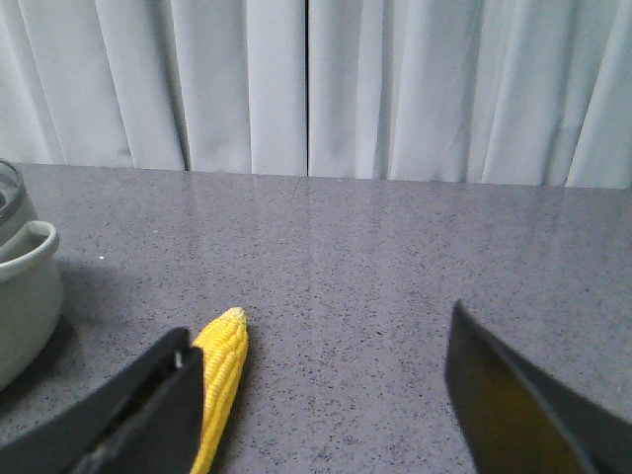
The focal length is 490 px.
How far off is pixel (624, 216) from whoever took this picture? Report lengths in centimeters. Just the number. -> 65.6
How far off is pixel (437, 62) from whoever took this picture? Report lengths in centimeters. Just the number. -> 67.0
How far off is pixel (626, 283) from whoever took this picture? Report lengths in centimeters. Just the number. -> 51.9
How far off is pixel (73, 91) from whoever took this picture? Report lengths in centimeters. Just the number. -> 74.4
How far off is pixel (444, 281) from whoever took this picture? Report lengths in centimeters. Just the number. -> 52.1
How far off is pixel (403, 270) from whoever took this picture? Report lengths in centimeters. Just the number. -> 54.0
